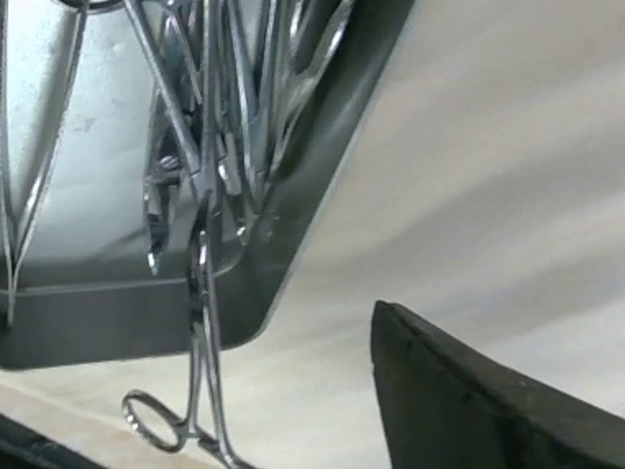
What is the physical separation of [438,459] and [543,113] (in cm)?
13.9

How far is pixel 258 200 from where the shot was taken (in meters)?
0.203

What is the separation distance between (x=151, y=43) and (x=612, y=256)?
0.239m

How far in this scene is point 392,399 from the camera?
137 millimetres

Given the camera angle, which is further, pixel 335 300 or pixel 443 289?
pixel 443 289

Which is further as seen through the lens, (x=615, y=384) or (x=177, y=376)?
(x=615, y=384)

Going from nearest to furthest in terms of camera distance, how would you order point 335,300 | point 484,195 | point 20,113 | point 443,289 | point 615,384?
point 20,113 < point 484,195 < point 335,300 < point 443,289 < point 615,384

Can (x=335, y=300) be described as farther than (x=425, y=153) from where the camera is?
Yes

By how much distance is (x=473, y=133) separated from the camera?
22.1cm

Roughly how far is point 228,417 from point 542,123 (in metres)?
0.206

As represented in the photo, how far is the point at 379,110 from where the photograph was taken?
0.199 meters

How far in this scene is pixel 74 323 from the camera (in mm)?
217

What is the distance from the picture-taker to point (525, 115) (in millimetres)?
223

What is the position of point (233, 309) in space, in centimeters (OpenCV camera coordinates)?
(-2.6, 2.4, 22.9)

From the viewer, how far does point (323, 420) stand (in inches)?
15.42

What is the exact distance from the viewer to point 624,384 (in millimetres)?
489

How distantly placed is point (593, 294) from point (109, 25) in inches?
10.75

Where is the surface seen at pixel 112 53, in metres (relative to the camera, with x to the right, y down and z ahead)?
(-0.046, -0.042, 0.156)

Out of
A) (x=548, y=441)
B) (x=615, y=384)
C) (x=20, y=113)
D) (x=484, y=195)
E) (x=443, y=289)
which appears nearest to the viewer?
(x=548, y=441)

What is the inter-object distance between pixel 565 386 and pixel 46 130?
37.8 centimetres

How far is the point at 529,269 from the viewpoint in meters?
0.309

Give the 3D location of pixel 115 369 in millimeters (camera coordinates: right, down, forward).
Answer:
(-79, 54, 277)

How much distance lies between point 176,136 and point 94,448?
8.80 inches
